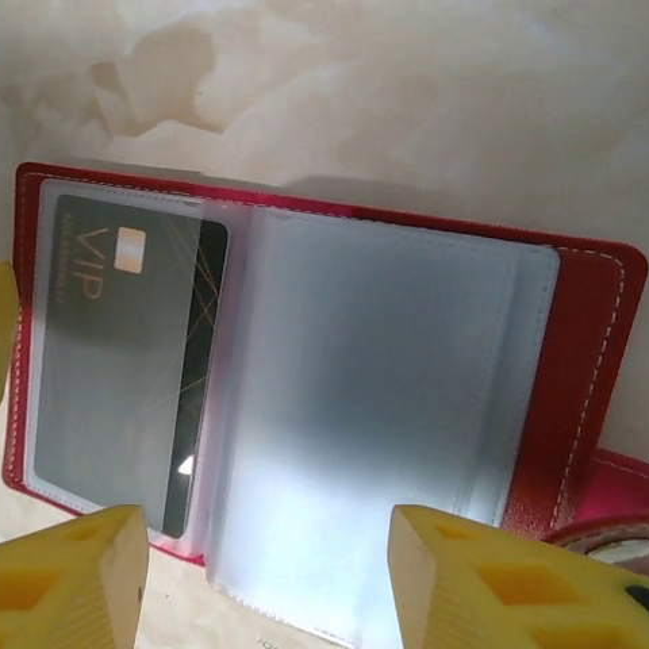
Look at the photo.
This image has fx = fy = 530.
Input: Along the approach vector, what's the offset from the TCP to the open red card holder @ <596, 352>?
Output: 2.2 centimetres
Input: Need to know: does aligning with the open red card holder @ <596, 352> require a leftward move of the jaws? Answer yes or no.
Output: no
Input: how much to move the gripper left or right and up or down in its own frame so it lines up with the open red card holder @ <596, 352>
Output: 6.4 centimetres right, 2.4 centimetres up
